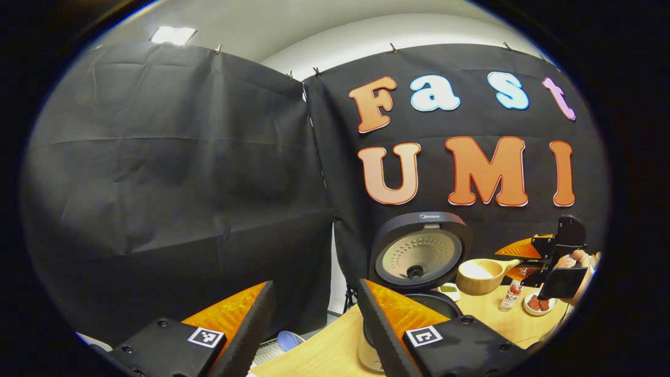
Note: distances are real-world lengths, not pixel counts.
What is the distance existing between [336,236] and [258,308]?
3.847 feet

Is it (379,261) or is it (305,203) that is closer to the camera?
(379,261)

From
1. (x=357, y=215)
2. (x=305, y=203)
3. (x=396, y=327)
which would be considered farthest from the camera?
(x=357, y=215)

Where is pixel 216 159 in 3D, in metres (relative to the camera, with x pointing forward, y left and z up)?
(0.616, 0.423, 0.128)

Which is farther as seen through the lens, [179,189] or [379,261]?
[179,189]

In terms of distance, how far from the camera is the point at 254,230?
2.289 feet

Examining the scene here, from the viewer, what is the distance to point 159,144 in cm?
42.3

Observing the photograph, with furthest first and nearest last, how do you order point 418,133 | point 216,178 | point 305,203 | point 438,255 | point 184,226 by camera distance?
point 305,203 > point 418,133 > point 216,178 > point 184,226 > point 438,255

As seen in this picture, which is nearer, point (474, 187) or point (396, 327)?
point (396, 327)

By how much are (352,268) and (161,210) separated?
1.19 meters

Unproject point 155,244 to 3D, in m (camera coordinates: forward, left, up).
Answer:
(0.366, 0.509, -0.176)

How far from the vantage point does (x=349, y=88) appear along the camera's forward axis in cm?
107.2

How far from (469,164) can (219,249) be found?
3.334 feet

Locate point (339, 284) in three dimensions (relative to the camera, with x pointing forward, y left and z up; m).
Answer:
(1.319, -0.054, -0.811)

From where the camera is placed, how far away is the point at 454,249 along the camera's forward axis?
372 mm

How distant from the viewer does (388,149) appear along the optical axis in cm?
94.2

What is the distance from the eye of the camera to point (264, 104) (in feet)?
2.95

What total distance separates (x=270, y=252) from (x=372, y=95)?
3.390 feet

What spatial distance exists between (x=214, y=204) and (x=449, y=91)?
43.58 inches

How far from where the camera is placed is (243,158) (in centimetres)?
73.0

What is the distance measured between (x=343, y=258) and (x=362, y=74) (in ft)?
4.39

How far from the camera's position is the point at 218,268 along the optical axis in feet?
1.75

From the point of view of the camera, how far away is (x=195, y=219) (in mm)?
503
